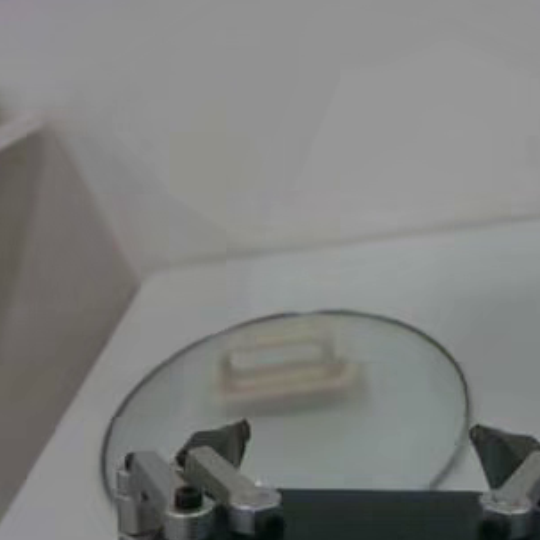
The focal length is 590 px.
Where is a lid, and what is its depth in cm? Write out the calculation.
Position in the image: (346, 385)
Endpoints: (124, 405), (468, 397)
Span in the image = sqrt((468 - 124)**2 + (405 - 397)**2) = 344 px
True span ~ 28.4 cm
Depth = focal length * true span / span in the image = 590 * 28.4 / 344 = 48.7 cm
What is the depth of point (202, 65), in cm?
64.2
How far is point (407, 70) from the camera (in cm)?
64.5
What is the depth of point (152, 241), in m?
0.74
